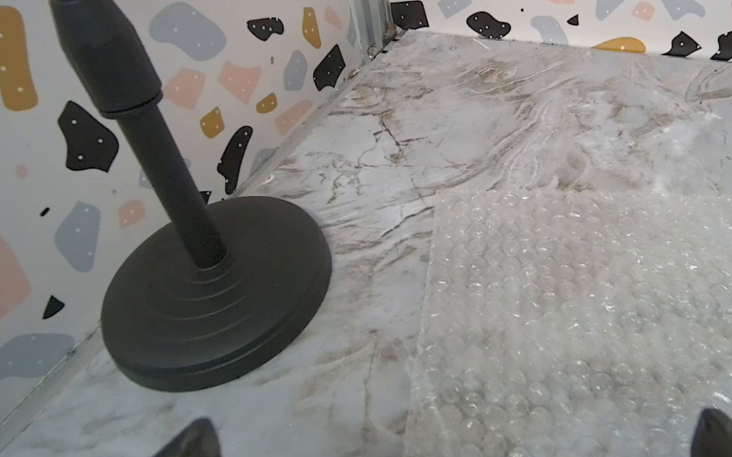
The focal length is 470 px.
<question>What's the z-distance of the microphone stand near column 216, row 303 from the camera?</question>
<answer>The depth is 26.2 cm.</answer>
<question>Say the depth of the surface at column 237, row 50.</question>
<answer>The depth is 39.6 cm.</answer>
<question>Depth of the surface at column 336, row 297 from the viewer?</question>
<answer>27.1 cm from the camera.</answer>
